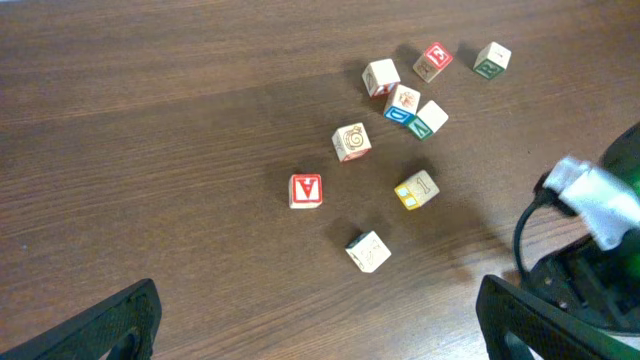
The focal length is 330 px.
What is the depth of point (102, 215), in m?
0.314
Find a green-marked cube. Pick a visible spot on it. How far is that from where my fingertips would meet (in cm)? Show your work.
Where the fingertips would meet: pixel (317, 295), depth ≈ 9.5 cm
Green-marked cube: pixel (492, 61), depth ≈ 42.1 cm
Forward = object depth - fingertip depth = 42.1 - 9.5 = 32.6 cm
Right of the fingertips ≈ 22.5 cm
Down from the fingertips ≈ -18.9 cm
Straight-line distance = √(forward² + right² + down²) = √(32.6² + 22.5² + (-18.9)²) = 43.9 cm
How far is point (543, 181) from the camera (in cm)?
29.5
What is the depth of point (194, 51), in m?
0.375
